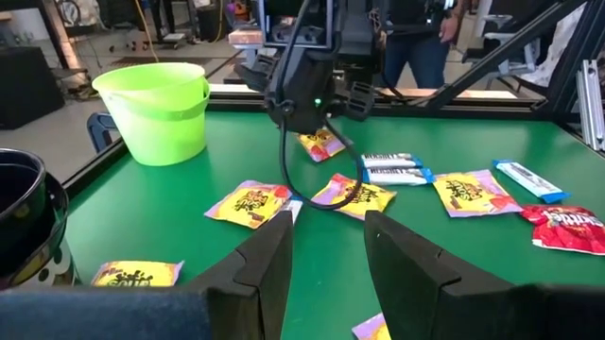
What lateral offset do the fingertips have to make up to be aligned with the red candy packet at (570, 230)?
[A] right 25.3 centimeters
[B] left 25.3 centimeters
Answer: [A]
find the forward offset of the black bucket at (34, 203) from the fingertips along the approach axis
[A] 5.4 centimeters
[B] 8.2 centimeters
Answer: [B]
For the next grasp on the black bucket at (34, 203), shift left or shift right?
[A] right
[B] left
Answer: [B]
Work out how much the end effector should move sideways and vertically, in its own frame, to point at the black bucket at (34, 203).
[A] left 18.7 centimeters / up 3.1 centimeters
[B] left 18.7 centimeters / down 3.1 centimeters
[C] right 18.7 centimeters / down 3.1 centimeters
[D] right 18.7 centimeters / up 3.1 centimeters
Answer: [B]
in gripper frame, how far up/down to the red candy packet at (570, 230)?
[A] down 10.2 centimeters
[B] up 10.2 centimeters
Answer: [A]
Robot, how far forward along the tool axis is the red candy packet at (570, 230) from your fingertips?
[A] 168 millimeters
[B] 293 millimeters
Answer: [A]
